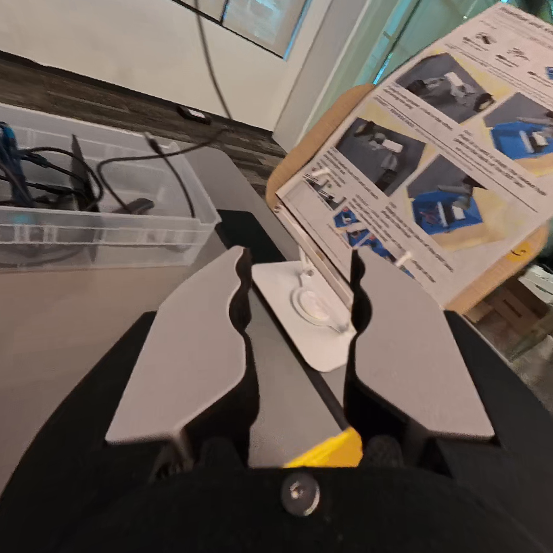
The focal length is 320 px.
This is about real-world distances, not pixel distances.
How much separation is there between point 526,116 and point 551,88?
0.053m

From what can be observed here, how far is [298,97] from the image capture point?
3.334 meters

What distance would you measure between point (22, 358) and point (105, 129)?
34.4cm

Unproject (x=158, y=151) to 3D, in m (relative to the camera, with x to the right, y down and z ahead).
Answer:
(-0.192, -0.212, 0.558)

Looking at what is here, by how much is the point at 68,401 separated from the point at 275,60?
12.069 ft

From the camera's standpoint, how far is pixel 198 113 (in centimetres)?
298.0

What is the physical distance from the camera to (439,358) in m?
0.075

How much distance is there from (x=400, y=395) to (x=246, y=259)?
7.1 centimetres

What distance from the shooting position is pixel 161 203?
60.3cm

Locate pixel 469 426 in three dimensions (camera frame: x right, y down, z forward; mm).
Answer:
(38, 29, 61)

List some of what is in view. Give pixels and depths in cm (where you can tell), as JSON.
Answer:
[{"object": "counter", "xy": [22, 320], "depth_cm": 36.4}, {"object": "clear bin", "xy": [56, 227]}, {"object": "printed sheet", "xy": [483, 148], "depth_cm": 35.3}]

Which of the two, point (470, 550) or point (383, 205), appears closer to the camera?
point (470, 550)

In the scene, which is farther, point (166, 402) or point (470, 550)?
point (166, 402)

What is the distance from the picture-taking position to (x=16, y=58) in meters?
2.262

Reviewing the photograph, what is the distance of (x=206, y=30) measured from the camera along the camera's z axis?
2.632 metres

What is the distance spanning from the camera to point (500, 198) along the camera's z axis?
13.09 inches

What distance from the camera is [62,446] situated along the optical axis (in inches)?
2.58

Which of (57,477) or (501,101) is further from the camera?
(501,101)
